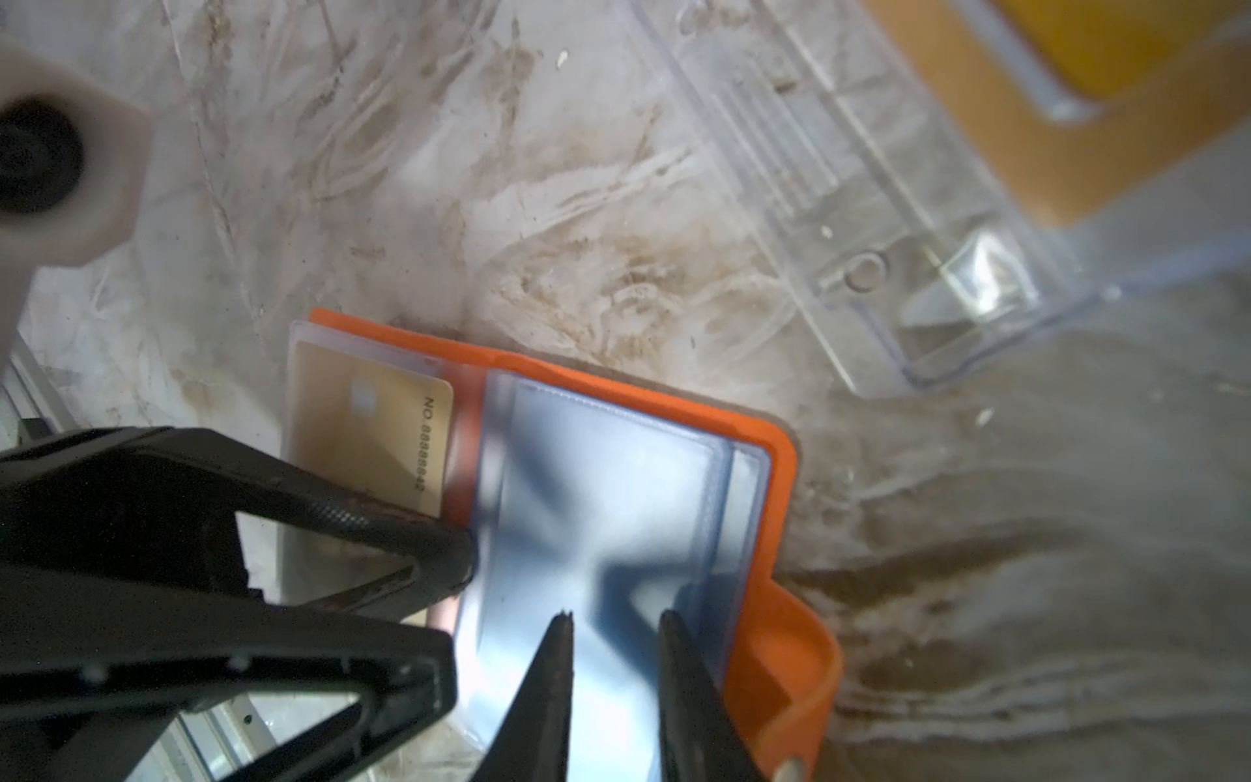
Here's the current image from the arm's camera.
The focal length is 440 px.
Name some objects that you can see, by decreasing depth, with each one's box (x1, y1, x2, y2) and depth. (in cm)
1. gold card: [293, 343, 453, 517], 11.9 cm
2. orange card holder: [310, 310, 843, 777], 8.7 cm
3. clear plastic container: [629, 0, 1251, 397], 7.6 cm

